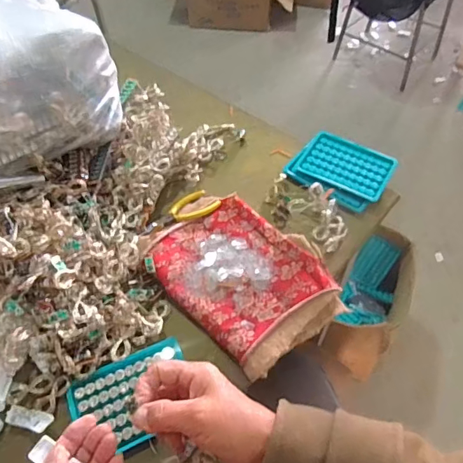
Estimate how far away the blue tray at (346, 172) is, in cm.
68.4
